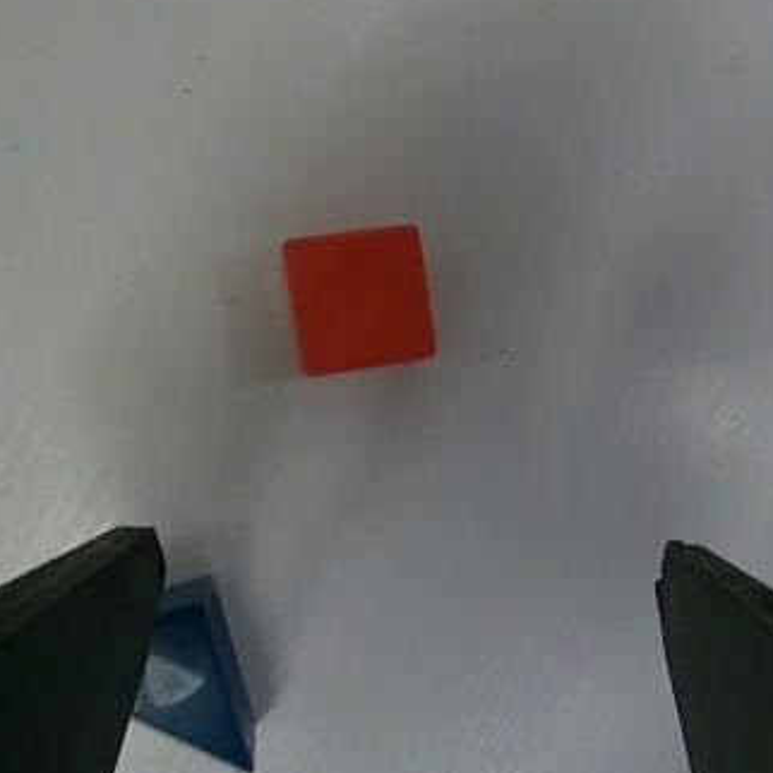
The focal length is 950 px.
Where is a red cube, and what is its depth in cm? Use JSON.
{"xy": [358, 289], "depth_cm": 20.2}
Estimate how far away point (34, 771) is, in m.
0.11
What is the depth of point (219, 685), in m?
0.20
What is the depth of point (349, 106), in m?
0.23
